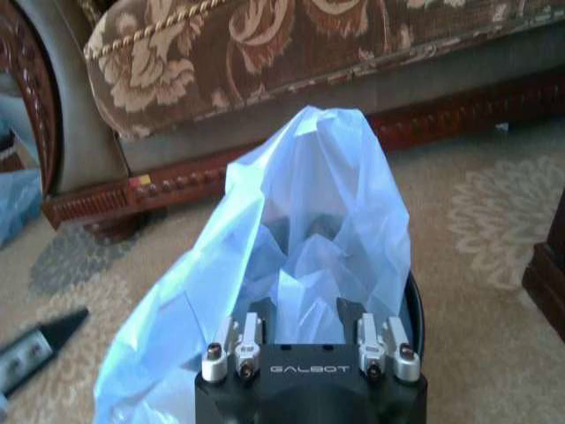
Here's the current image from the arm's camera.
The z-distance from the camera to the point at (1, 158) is 107 centimetres.
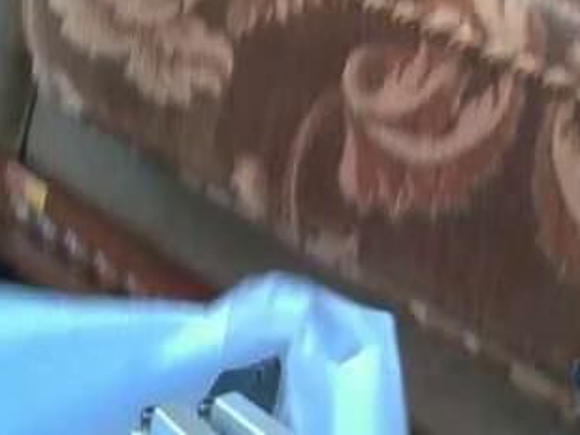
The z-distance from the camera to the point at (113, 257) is 67 centimetres.
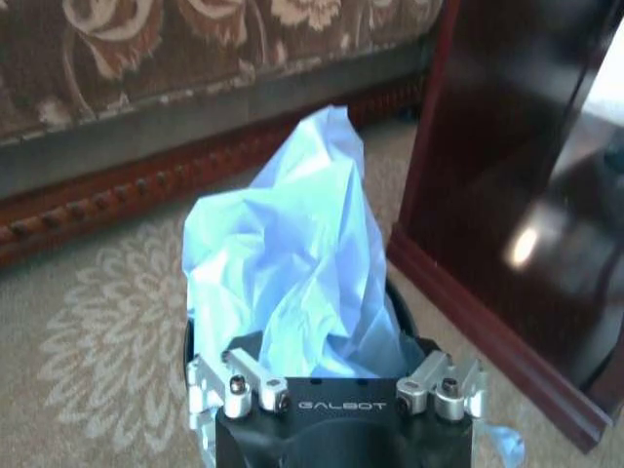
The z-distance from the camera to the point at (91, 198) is 60 centimetres.
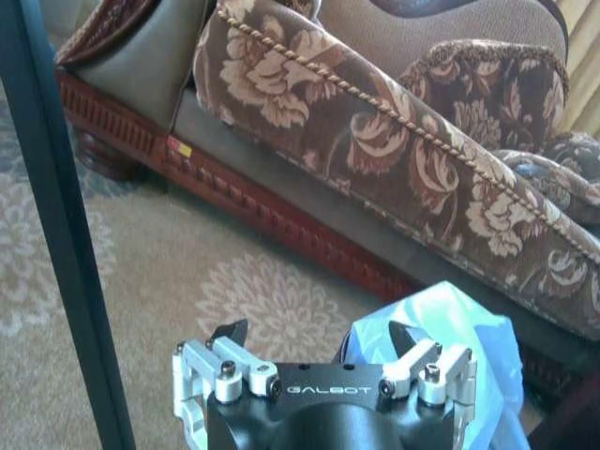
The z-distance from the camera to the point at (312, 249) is 82 centimetres.
